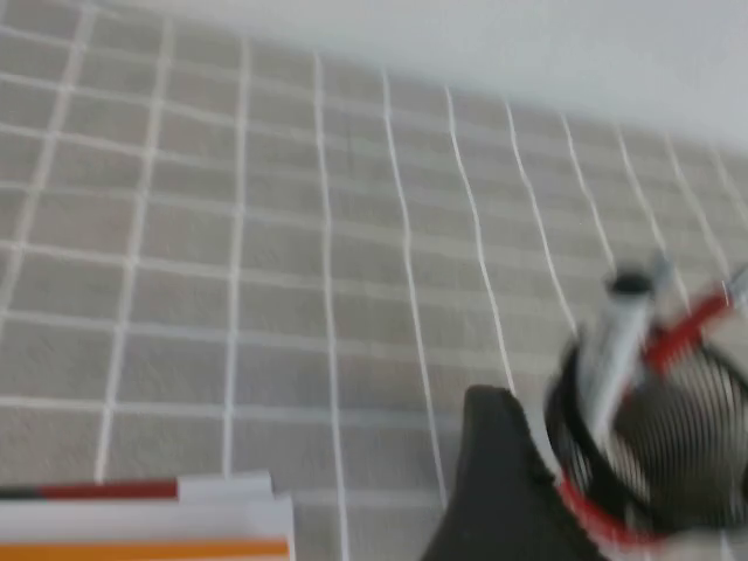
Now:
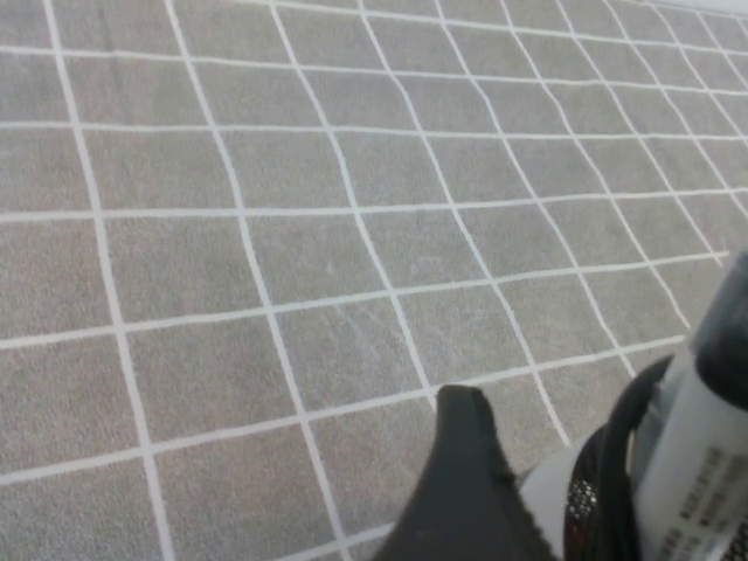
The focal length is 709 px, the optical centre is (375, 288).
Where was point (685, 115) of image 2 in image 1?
out of view
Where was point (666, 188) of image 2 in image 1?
out of view
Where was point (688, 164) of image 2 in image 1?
out of view
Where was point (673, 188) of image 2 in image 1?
out of view
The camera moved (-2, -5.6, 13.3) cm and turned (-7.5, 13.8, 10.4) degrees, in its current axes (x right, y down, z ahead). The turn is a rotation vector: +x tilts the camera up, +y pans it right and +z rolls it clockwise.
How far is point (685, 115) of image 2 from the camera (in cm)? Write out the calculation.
Same point in image 1: out of view, so can't triangulate
Depth ≈ 52.6 cm
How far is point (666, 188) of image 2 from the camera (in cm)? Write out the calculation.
Same point in image 1: out of view, so can't triangulate
Depth ≈ 45.6 cm
